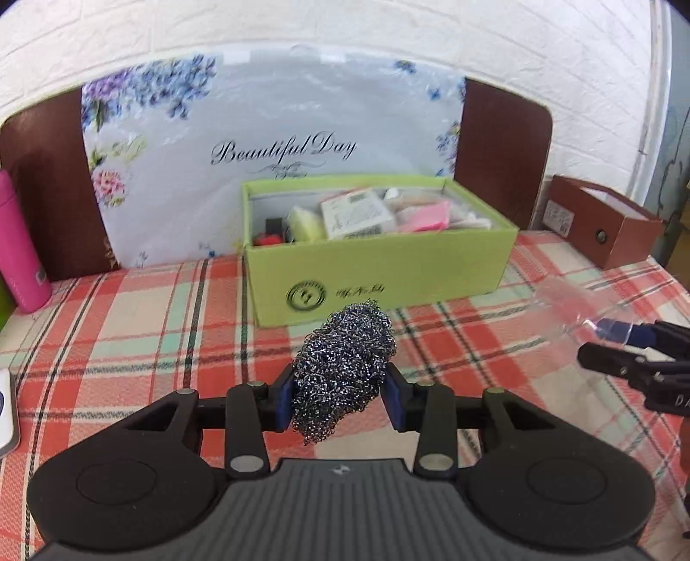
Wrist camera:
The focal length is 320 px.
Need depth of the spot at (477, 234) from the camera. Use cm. 28.9 cm
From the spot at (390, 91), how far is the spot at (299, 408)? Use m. 0.370 m
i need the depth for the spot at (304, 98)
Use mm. 315 mm
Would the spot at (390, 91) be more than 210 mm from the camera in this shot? yes
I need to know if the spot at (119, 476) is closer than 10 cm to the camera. yes
